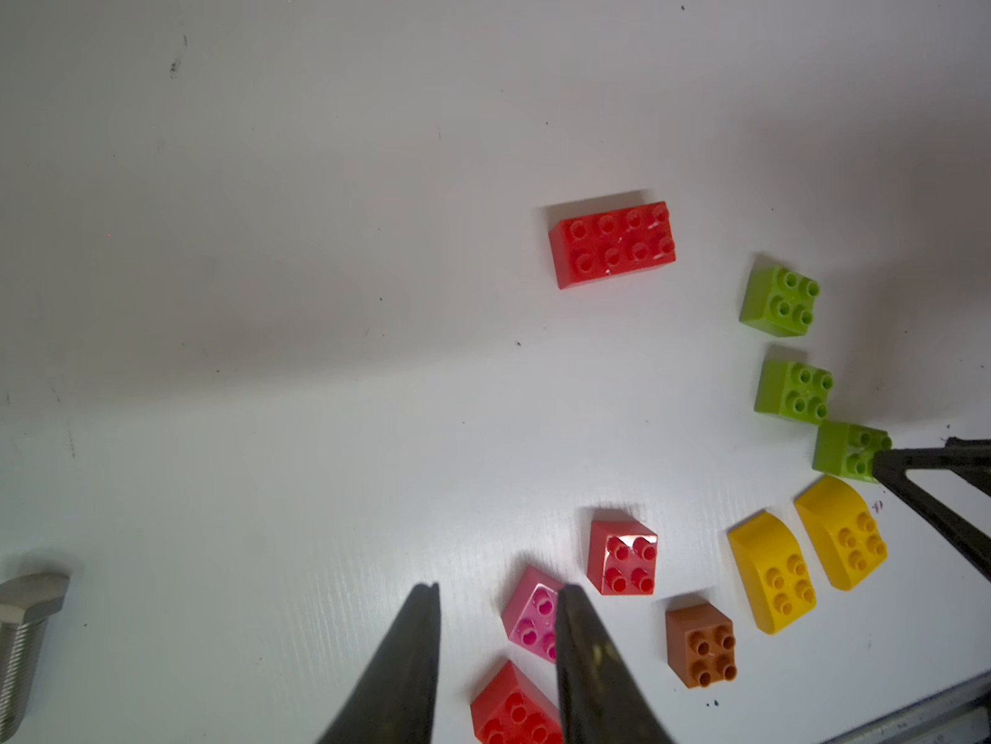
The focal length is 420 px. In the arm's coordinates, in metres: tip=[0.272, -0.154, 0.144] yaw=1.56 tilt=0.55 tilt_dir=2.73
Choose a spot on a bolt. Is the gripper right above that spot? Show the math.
Bolt: at (27, 597)
Where the gripper would land: (441, 479)
Error right in the picture ≈ -0.176 m
Error up in the picture ≈ -0.036 m
Picture right, in the arm's axes = (cos(yaw), sin(yaw)) = (cos(1.56), sin(1.56)) = (0.011, 1.000)
Picture up, in the arm's axes = (-sin(yaw), cos(yaw)) = (-1.000, 0.011)
Move = error right × picture right + error up × picture up = -0.176 × (0.011, 1.000) + (-0.036) × (-1.000, 0.011) = (0.034, -0.176) m
Goal = tip + move = (0.272, -0.154) + (0.034, -0.176) = (0.306, -0.330) m
Distance to move = √(0.034² + (-0.176)²) = 0.179 m
Lined up (within 0.02 m)? 0.179 ≥ 0.02, so no
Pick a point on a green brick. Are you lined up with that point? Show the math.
Green brick: at (779, 298)
Where the gripper would land: (441, 479)
Error right in the picture ≈ 0.193 m
Error up in the picture ≈ 0.094 m
Picture right, in the arm's axes = (cos(yaw), sin(yaw)) = (cos(1.56), sin(1.56)) = (0.011, 1.000)
Picture up, in the arm's axes = (-sin(yaw), cos(yaw)) = (-1.000, 0.011)
Move = error right × picture right + error up × picture up = 0.193 × (0.011, 1.000) + 0.094 × (-1.000, 0.011) = (-0.092, 0.194) m
Goal = tip + move = (0.272, -0.154) + (-0.092, 0.194) = (0.180, 0.040) m
Distance to move = √((-0.092)² + 0.194²) = 0.215 m
Lined up (within 0.02 m)? 0.215 ≥ 0.02, so no
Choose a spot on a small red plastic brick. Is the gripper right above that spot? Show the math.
Small red plastic brick: at (622, 241)
Where the gripper would land: (441, 479)
Error right in the picture ≈ 0.096 m
Error up in the picture ≈ 0.121 m
Picture right, in the arm's axes = (cos(yaw), sin(yaw)) = (cos(1.56), sin(1.56)) = (0.011, 1.000)
Picture up, in the arm's axes = (-sin(yaw), cos(yaw)) = (-1.000, 0.011)
Move = error right × picture right + error up × picture up = 0.096 × (0.011, 1.000) + 0.121 × (-1.000, 0.011) = (-0.120, 0.097) m
Goal = tip + move = (0.272, -0.154) + (-0.120, 0.097) = (0.152, -0.057) m
Distance to move = √((-0.120)² + 0.097²) = 0.154 m
Lined up (within 0.02 m)? 0.154 ≥ 0.02, so no
